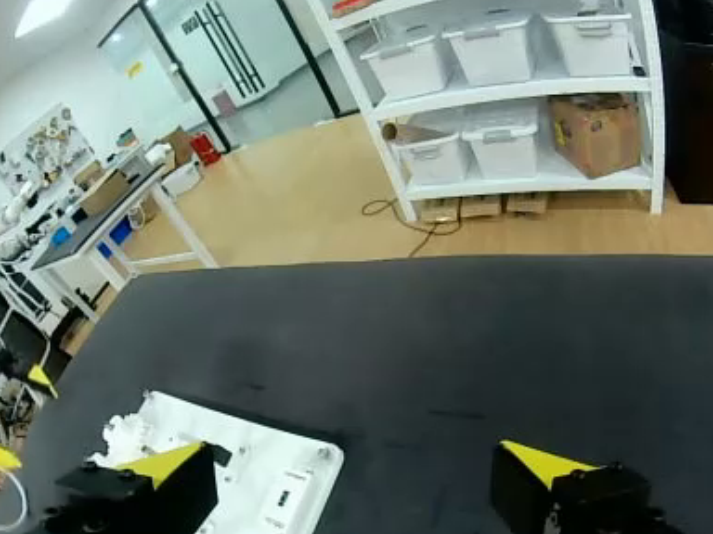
Estimate the distance from the camera to the spot at (x=194, y=292).
Answer:
0.597 metres
Of the spot at (x=691, y=290) and the spot at (x=342, y=184), which one is farther from the camera?
Answer:
The spot at (x=342, y=184)
What depth does the camera see the spot at (x=169, y=355) at?
Answer:
0.496 metres
How far does the spot at (x=91, y=405) lie from the point of view of this shot?
Answer:
0.497 metres
Are the camera and the spot at (x=322, y=338) separated by more than 0.2 metres?
Answer:
Yes
what is distance of the spot at (x=129, y=99) to the camera
Answer:
3.459 metres
